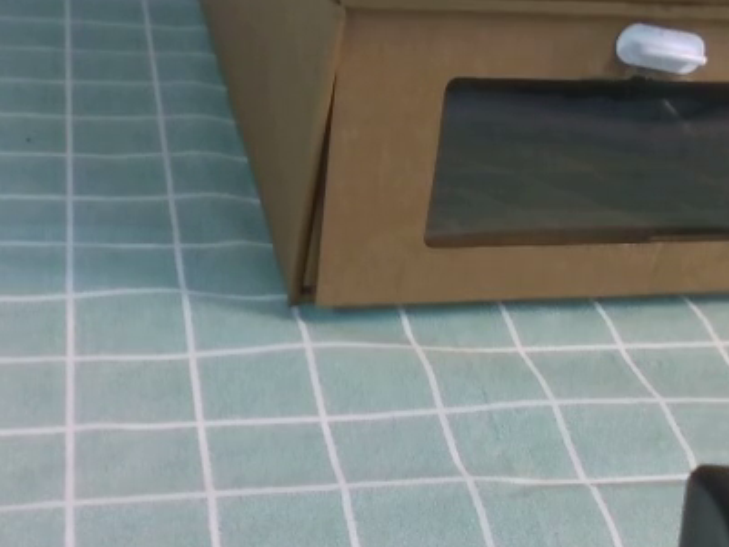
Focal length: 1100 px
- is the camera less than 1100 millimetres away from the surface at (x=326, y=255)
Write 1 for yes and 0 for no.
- 1
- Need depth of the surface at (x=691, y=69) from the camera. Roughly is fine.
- 434 millimetres
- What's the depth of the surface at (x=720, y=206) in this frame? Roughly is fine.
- 491 millimetres
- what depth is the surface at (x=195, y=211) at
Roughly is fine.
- 518 millimetres
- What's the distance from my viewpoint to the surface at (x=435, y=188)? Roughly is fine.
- 445 millimetres
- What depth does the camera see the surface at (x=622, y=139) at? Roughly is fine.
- 457 millimetres
